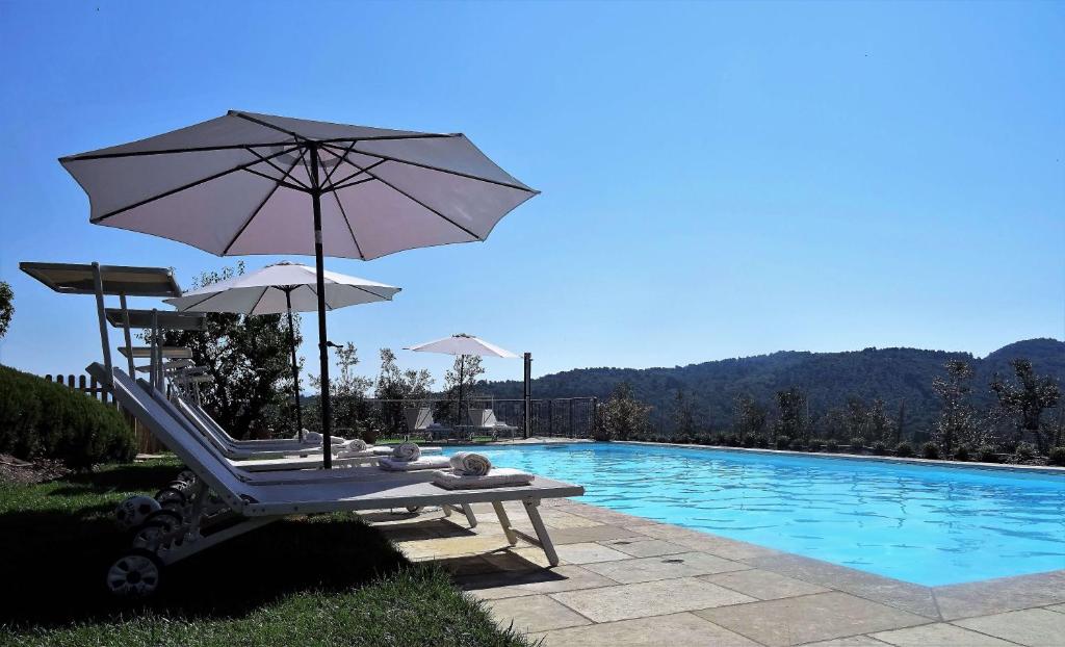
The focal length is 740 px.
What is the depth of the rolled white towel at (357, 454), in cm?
621.5
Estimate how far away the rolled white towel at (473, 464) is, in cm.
420.7
